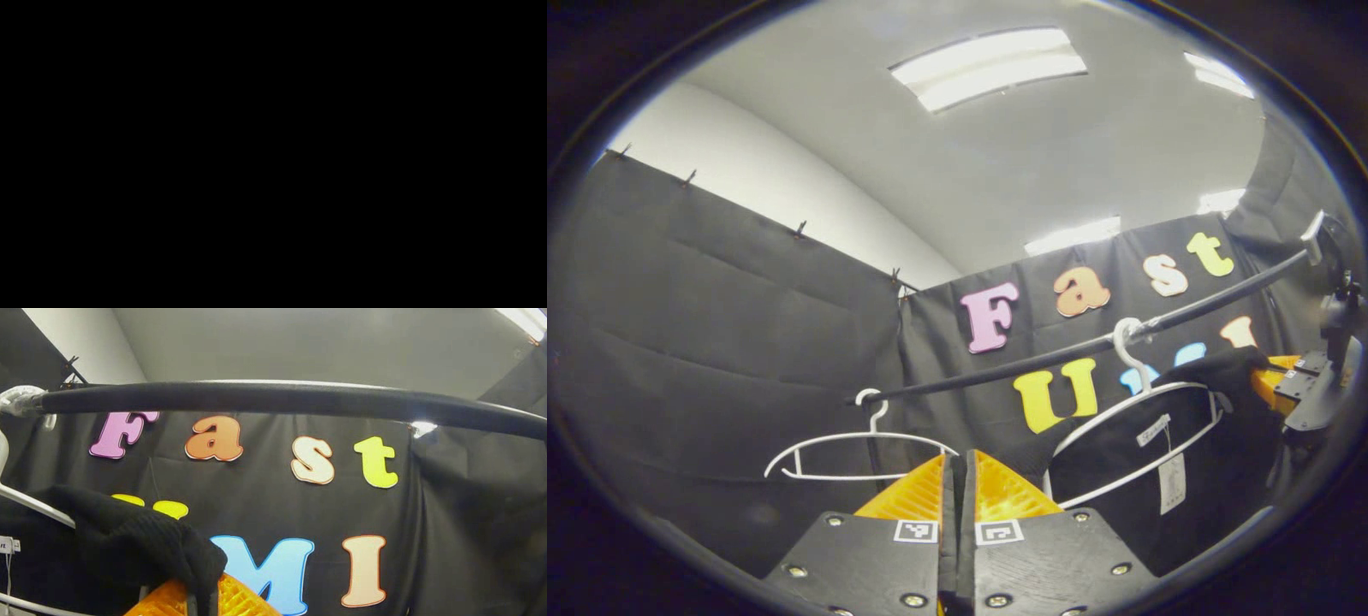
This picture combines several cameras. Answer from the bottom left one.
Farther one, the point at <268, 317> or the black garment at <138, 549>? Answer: the point at <268, 317>
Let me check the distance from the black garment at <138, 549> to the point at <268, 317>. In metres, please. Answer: 2.360 metres
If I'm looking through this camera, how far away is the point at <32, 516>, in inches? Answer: 4.9 inches
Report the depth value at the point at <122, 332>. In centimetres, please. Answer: 198.8 centimetres
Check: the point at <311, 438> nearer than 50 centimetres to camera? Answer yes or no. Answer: no
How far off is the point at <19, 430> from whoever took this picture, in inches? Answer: 29.7 inches
